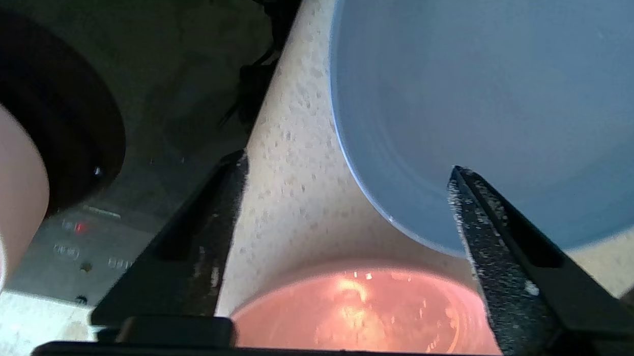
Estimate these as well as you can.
Input: Estimate the camera's range to the surface at (85, 217). In mm, please.
Output: From the lens, the surface at (85, 217) is about 184 millimetres away.
Input: What depth would a depth sensor at the camera report for the surface at (434, 36)? In mm, please.
Output: The distance between the lens and the surface at (434, 36) is 144 millimetres.
Input: Of the two, the surface at (61, 93) and the surface at (517, 177), which one is farther back?
Output: Of the surface at (61, 93) and the surface at (517, 177), the one farther from the camera is the surface at (517, 177).
Input: Please report the distance between the lens and the surface at (56, 204). In mm, please.
Output: The distance from the camera to the surface at (56, 204) comes out to 176 millimetres.
Input: Quick check: how far is the surface at (85, 217) from the surface at (56, 204)? In mm, please.
Output: Measured point to point, the surface at (85, 217) and the surface at (56, 204) are 15 millimetres apart.
Input: Estimate the camera's range to the surface at (148, 188). In mm, please.
Output: The surface at (148, 188) appears at a camera distance of 178 millimetres.
